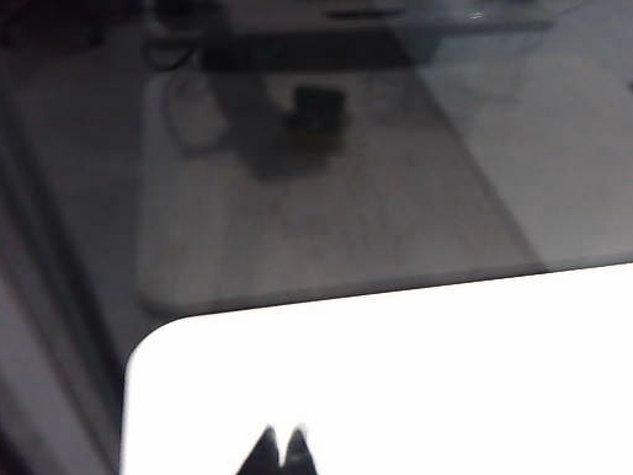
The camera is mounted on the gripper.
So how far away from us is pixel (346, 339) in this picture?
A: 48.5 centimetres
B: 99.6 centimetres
A

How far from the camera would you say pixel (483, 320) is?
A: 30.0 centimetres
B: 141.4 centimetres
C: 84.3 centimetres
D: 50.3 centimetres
D

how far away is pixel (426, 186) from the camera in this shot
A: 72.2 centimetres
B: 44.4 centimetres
B

